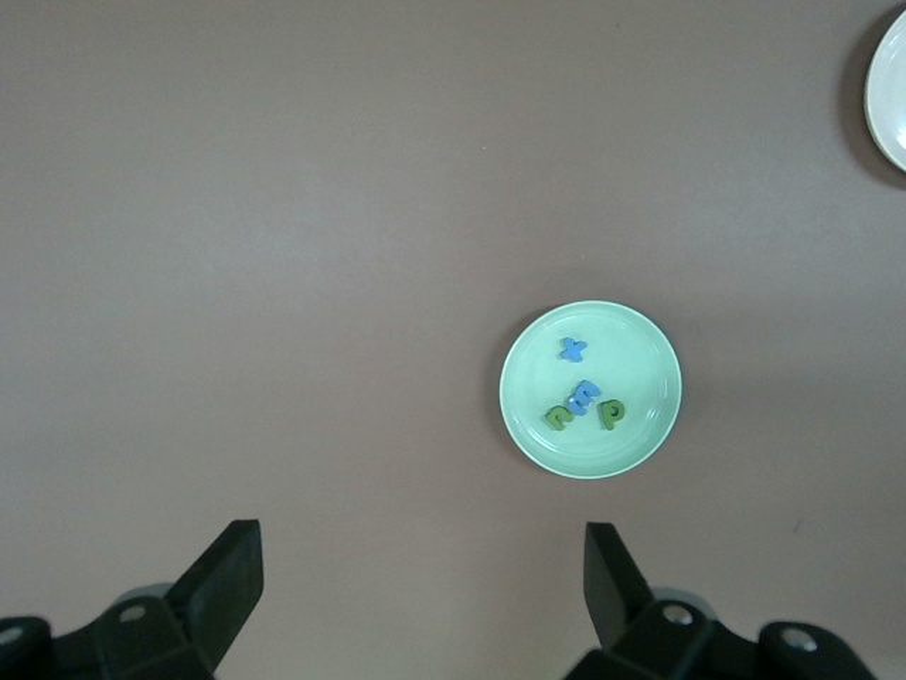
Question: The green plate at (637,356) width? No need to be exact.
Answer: 201 mm

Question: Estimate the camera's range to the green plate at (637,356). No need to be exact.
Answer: 618 mm

